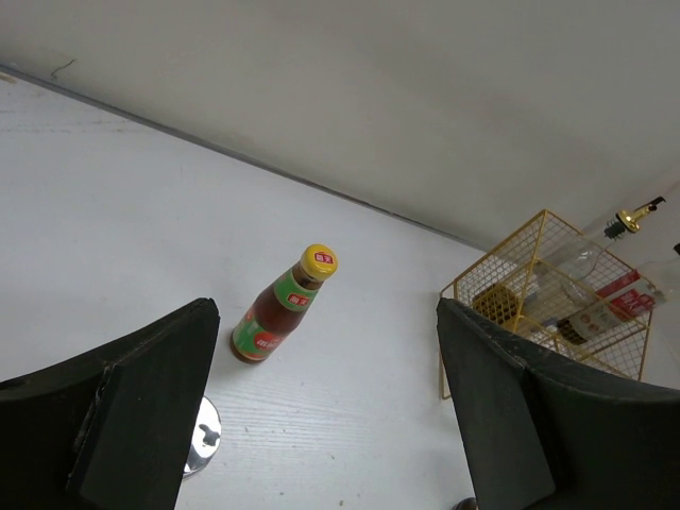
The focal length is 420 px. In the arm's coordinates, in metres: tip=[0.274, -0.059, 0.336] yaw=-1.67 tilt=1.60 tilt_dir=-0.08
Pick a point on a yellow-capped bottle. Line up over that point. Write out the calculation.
Yellow-capped bottle: at (278, 316)
Going straight down, the gripper lands at: (152, 491)
Error right in the picture: about 0.061 m
Error up in the picture: about 0.145 m
Picture right, in the arm's axes = (cos(yaw), sin(yaw)) = (cos(-1.67), sin(-1.67)) = (-0.099, -0.995)
Picture up, in the arm's axes = (-sin(yaw), cos(yaw)) = (0.995, -0.099)
Move = error right * picture right + error up * picture up = 0.061 * (-0.099, -0.995) + 0.145 * (0.995, -0.099) = (0.138, -0.075) m
Goal = tip + move = (0.274, -0.059) + (0.138, -0.075) = (0.412, -0.134) m
Length of the move = sqrt(0.138^2 + (-0.075)^2) = 0.157 m
Lined up already (within 0.02 m)? 0.157 >= 0.02, so no
